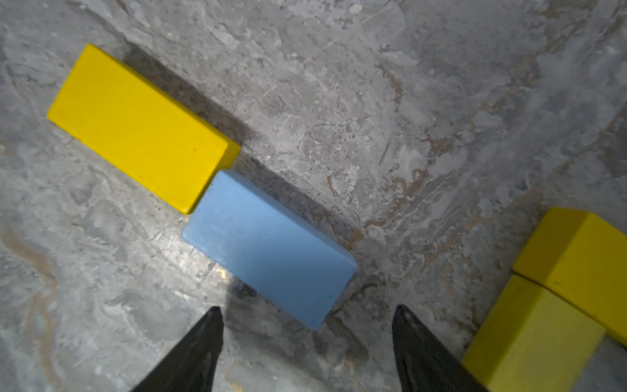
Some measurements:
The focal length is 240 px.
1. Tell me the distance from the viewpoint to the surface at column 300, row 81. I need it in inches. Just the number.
3.8
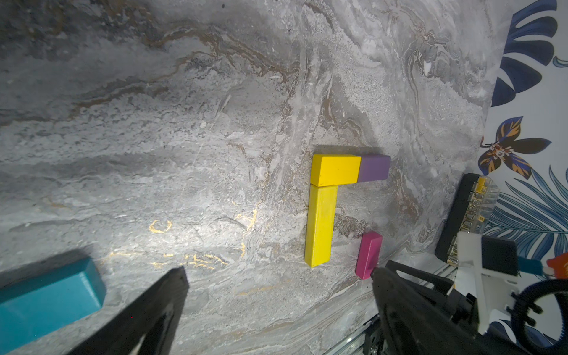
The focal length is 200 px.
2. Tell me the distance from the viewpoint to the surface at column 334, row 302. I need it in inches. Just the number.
11.2
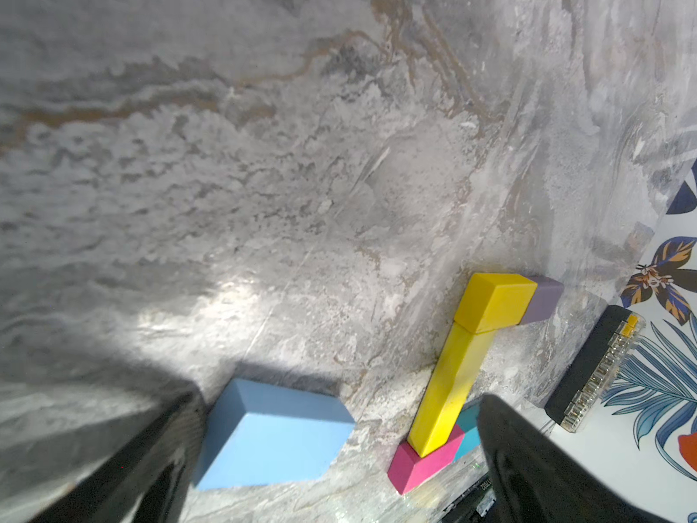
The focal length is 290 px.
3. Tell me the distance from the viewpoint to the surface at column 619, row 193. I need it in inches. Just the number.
11.1
